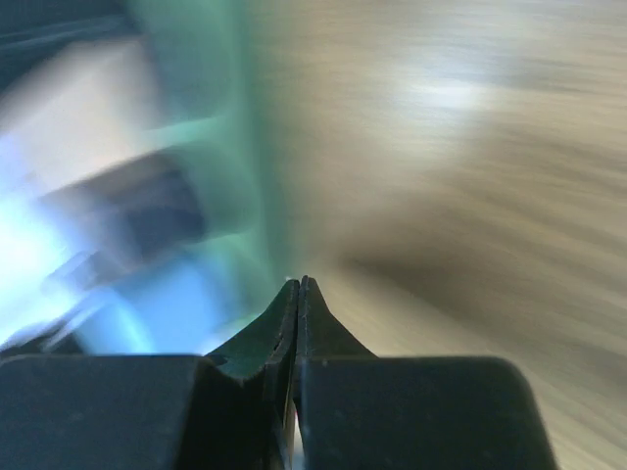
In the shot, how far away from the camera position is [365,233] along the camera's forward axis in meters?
0.132

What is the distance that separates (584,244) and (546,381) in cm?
5.1

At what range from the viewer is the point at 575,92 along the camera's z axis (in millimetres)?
75

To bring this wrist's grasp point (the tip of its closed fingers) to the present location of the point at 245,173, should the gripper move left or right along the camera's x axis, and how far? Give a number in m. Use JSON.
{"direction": "left", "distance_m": 0.023}

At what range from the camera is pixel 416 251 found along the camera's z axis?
122mm

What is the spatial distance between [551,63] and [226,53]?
9.7cm

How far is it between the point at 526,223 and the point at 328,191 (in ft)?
0.203

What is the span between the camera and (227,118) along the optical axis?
14.6 cm

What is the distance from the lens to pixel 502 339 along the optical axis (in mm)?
119

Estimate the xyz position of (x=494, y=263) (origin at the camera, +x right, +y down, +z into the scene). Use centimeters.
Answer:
(5.0, 0.7, 10.7)

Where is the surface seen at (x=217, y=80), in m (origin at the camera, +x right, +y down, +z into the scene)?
(-0.036, -0.057, 0.139)

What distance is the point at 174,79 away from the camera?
0.509ft

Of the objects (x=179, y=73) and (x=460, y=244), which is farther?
(x=179, y=73)

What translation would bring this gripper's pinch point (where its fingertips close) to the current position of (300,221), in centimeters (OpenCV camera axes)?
(-0.1, -2.5, 0.1)

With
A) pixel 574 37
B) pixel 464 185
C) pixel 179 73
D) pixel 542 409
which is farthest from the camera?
pixel 179 73

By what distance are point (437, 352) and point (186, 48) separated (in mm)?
145

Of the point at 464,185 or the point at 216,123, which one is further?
the point at 216,123

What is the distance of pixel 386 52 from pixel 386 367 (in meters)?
0.084

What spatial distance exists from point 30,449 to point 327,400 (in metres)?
0.023

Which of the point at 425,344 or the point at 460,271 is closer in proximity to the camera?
the point at 460,271

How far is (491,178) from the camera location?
95 mm

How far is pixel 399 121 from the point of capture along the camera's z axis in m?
0.102

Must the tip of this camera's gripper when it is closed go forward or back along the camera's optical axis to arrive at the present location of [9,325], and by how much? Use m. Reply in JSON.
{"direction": "forward", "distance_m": 0.503}

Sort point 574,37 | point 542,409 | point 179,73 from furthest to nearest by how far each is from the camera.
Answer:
1. point 179,73
2. point 542,409
3. point 574,37

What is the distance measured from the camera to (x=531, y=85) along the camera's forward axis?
0.079m

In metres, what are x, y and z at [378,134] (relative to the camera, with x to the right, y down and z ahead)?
(0.018, -0.029, 0.108)

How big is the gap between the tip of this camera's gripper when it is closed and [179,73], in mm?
97
